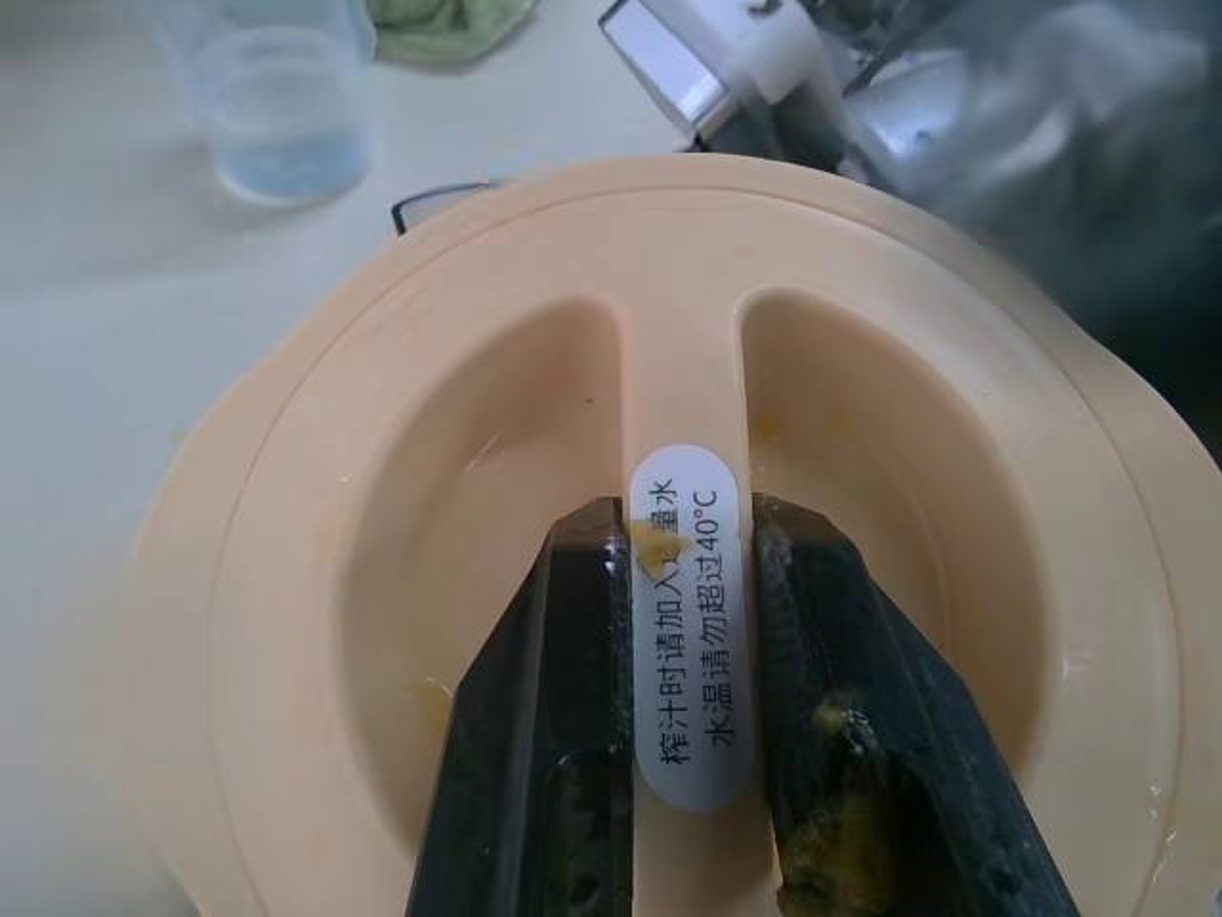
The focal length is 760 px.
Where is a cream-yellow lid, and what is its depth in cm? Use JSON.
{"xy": [287, 572], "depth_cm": 9.2}
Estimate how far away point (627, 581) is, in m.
0.078
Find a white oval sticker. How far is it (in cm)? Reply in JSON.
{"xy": [688, 621], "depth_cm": 7.9}
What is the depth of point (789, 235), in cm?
11.2
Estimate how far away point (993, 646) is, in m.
0.096
